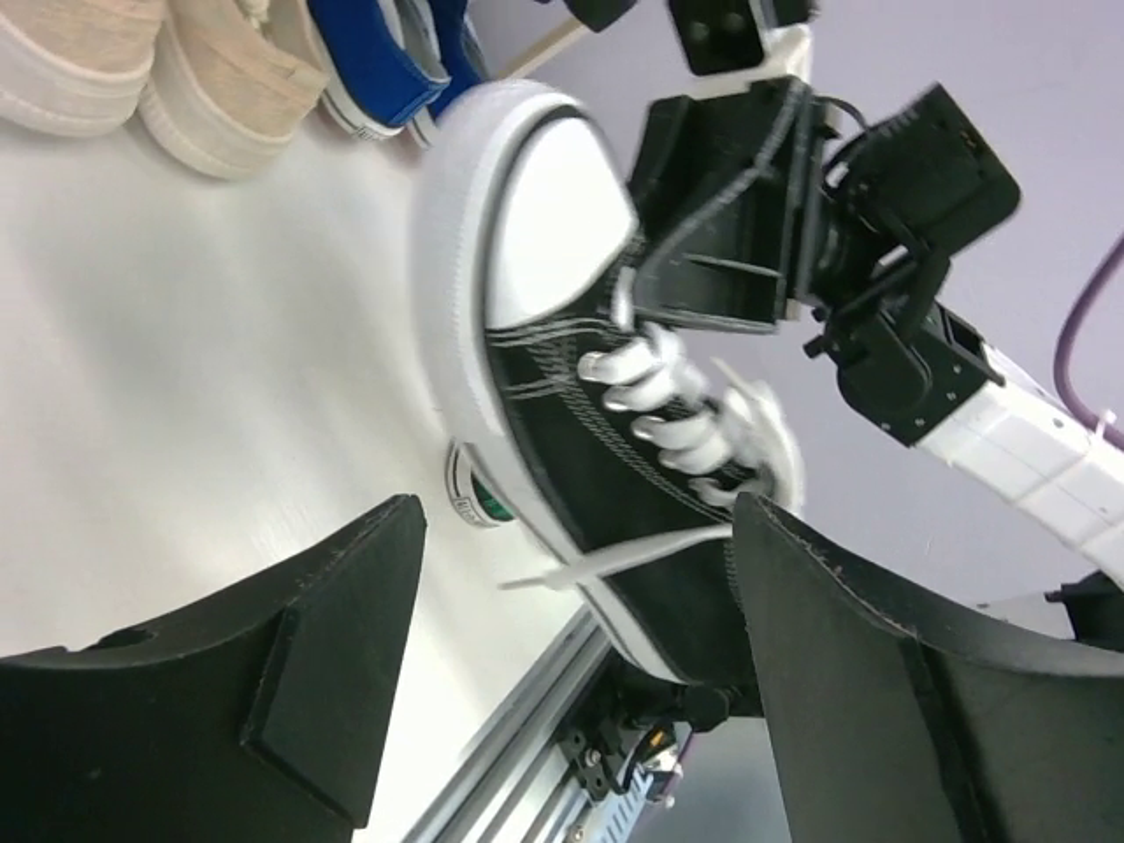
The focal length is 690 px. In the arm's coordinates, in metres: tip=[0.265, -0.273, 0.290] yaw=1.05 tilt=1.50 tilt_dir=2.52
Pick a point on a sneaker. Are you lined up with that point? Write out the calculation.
Sneaker: at (587, 420)
Spot straight below the gripper: (83, 679)
Error right in the image ~ 0.034 m
Error up in the image ~ 0.051 m
Image right, in the arm's axes = (cos(yaw), sin(yaw)) = (cos(1.05), sin(1.05)) = (0.498, 0.867)
Image up, in the arm's axes = (-sin(yaw), cos(yaw)) = (-0.867, 0.498)
Move = error right * image right + error up * image up = 0.034 * (0.498, 0.867) + 0.051 * (-0.867, 0.498) = (-0.027, 0.055) m
Goal = tip + move = (0.265, -0.273) + (-0.027, 0.055) = (0.238, -0.218) m
Length of the move = sqrt((-0.027)**2 + 0.055**2) = 0.061 m
Lined up (within 0.02 m)? 0.061 >= 0.02, so no
